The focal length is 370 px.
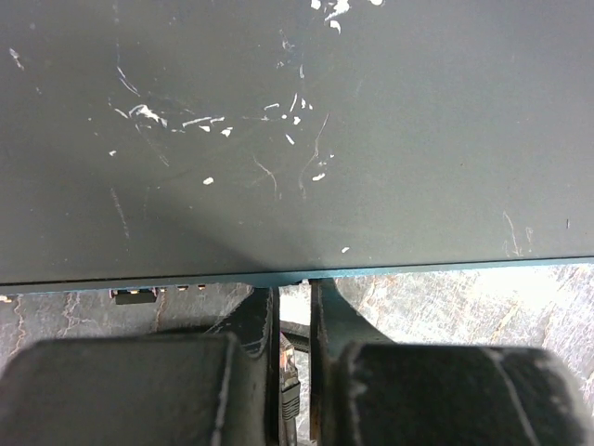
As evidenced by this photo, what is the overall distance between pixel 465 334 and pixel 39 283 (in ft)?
0.626

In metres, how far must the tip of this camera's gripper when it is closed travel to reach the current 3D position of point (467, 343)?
0.112

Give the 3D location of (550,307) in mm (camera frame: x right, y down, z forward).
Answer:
(143, 48, 207)

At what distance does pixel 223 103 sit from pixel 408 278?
0.123m

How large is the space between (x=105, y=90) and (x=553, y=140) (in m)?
0.141

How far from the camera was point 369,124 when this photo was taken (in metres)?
0.107

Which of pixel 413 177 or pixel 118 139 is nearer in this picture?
pixel 118 139

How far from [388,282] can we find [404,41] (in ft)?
0.349

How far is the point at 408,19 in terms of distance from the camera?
0.103 meters

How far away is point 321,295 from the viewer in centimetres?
10.7

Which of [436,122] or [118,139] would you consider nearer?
[118,139]

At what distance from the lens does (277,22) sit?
9.4cm

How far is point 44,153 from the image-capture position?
8.8 cm

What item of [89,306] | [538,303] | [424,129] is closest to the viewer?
[424,129]

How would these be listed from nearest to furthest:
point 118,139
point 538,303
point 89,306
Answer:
point 118,139 → point 89,306 → point 538,303

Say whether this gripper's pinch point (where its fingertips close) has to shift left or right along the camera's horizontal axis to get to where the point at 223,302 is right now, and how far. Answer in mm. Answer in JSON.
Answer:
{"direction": "left", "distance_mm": 32}

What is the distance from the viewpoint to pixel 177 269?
0.102 m

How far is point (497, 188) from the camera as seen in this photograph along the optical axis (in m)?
0.125

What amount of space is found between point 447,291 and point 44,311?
0.178 m

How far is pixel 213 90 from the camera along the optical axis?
0.094 meters

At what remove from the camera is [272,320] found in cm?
8.8

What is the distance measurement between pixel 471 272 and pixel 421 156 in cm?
9.9

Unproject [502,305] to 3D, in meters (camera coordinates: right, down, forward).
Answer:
(0.109, 0.044, 0.197)

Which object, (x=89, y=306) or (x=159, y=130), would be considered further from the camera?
(x=89, y=306)

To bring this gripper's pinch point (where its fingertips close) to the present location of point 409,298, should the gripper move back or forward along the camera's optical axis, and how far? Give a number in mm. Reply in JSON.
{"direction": "forward", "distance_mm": 30}

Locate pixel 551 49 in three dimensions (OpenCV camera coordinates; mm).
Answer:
(81, -57, 117)

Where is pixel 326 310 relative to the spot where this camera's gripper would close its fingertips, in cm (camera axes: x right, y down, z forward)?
(0.8, 0.4, -5.4)
